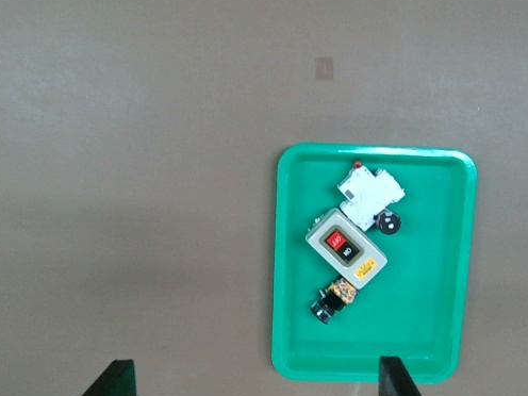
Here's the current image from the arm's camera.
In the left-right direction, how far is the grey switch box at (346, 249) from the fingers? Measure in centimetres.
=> Right by 8.7 centimetres.
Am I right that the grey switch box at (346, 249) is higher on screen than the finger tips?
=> Yes.
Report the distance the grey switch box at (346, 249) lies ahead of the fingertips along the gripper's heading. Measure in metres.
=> 0.363 metres.
